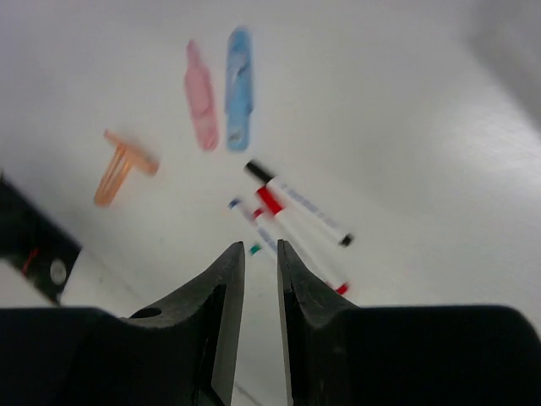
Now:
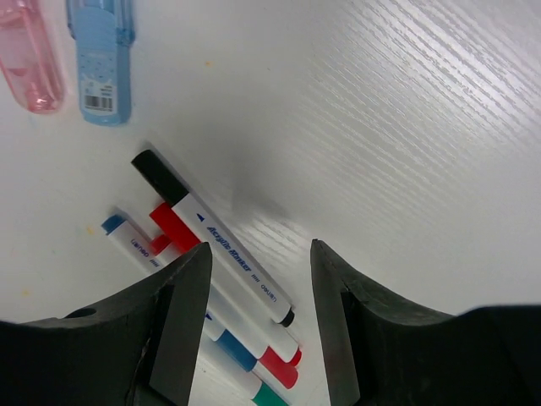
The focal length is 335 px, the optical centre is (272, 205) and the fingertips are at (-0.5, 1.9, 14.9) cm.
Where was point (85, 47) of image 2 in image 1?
[232, 115]
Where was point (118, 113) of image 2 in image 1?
[243, 142]
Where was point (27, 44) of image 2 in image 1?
[207, 120]
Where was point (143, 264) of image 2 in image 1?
[250, 223]
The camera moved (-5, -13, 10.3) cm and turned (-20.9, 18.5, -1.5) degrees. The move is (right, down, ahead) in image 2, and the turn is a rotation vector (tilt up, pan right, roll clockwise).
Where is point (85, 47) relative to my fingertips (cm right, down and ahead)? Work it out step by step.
In image 1: (232, 115)
Lens distortion: small
Corrected for the turn = (232, 115) rotated by (20.9, -18.5, 1.5) degrees = (96, -63)
Disparity in y = -63 - 47 = -110 px
Pixels from centre = -63 - 205 = -268 px
Depth = (focal length * move down - pixels from centre * move ahead) / disparity = (335 * (-13) - (-268) * 10.3) / (-110) = (-4355 - (-2760.4)) / (-110) = -1594.6 / (-110) = 14.5 cm
Right of the camera = (x - centre x) * depth / focal length = (85 - 272) * 14.5 / 335 = -8.1 cm
Down from the camera = (y - centre y) * depth / focal length = (47 - 205) * 14.5 / 335 = -6.8 cm
Offset = (right, down, depth) - fingertips = (-8.1, -6.8, 14.5) - (-0.5, 1.9, 14.9) = (-7.6, -8.7, -0.4) cm
Would closing now pinch that exact spot? no
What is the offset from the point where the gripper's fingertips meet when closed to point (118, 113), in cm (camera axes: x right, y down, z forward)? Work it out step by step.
In image 1: (243, 142)
Lens distortion: small
Corrected for the turn = (243, 142) rotated by (20.9, -18.5, 1.5) degrees = (114, -18)
Disparity in y = -18 - 113 = -131 px
Pixels from centre = -18 - 205 = -223 px
Depth = (focal length * move down - pixels from centre * move ahead) / disparity = (335 * (-13) - (-223) * 10.3) / (-131) = (-4355 - (-2296.9)) / (-131) = -2058.1 / (-131) = 15.7 cm
Right of the camera = (x - centre x) * depth / focal length = (118 - 272) * 15.7 / 335 = -7.2 cm
Down from the camera = (y - centre y) * depth / focal length = (113 - 205) * 15.7 / 335 = -4.3 cm
Offset = (right, down, depth) - fingertips = (-7.2, -4.3, 15.7) - (-0.5, 1.9, 14.9) = (-6.7, -6.2, 0.8) cm
Would closing now pinch that exact spot? no
